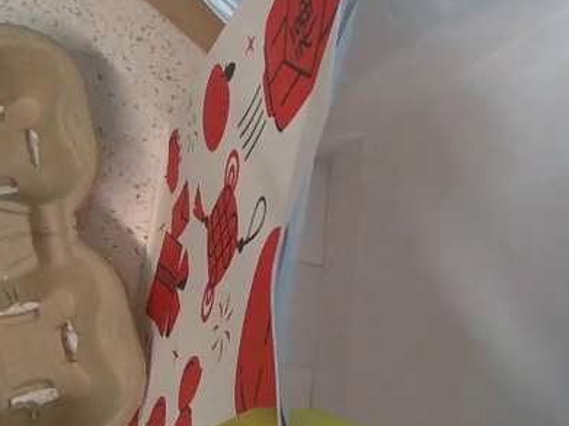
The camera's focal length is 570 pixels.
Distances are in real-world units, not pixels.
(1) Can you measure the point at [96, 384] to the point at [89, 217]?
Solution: The distance of the point at [96, 384] from the point at [89, 217] is about 9 centimeters.
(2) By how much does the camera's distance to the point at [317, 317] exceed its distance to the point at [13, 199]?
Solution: Relative to the camera, the point at [317, 317] is deeper than the point at [13, 199] by 7 centimeters.
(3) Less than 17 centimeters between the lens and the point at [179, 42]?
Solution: no
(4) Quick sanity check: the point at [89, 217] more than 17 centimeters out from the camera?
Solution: yes
